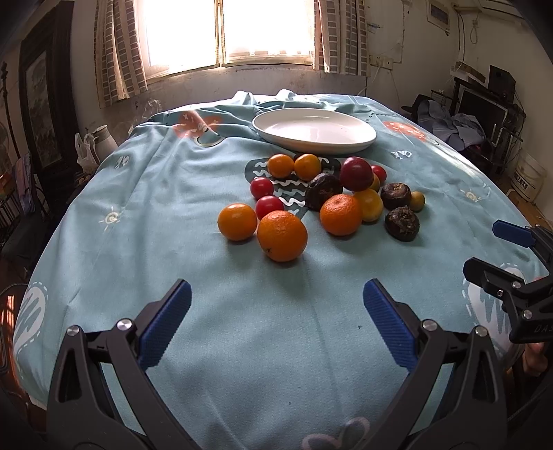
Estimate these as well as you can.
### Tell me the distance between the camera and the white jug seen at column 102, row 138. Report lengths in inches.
27.7

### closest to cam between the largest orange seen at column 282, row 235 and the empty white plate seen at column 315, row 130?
largest orange

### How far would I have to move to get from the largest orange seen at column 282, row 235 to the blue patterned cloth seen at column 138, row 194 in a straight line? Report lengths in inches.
9.7

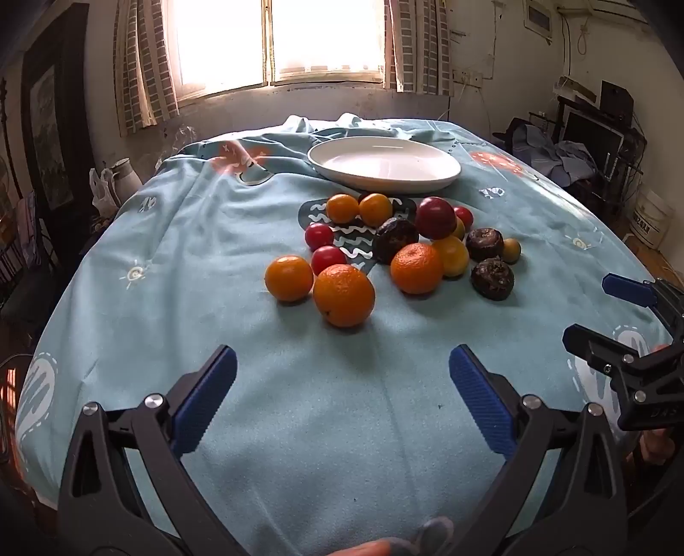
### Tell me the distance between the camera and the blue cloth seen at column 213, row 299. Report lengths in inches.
8.4

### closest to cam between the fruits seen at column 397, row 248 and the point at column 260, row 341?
point at column 260, row 341

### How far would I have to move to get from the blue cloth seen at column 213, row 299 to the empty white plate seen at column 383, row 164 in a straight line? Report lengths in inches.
14.4

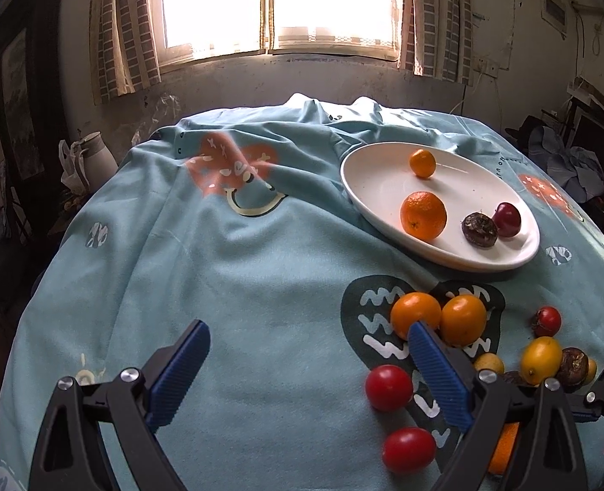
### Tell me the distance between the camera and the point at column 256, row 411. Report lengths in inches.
5.3

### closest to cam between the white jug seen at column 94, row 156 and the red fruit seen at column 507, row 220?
red fruit

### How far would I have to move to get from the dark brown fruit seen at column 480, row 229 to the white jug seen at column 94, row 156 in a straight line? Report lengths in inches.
39.6

